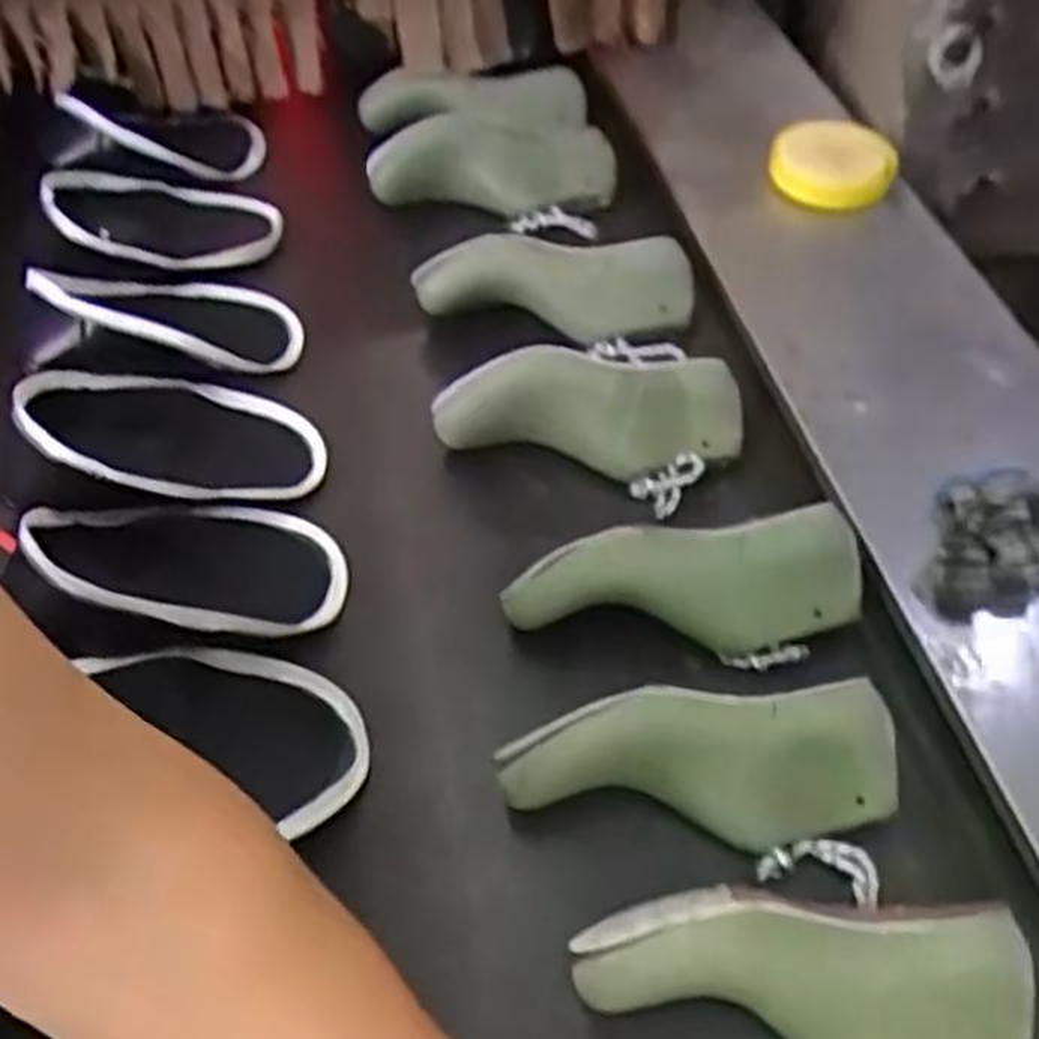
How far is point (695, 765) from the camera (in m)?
0.558
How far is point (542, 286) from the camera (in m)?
0.847
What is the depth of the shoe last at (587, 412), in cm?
79.9
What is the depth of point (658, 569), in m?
0.638
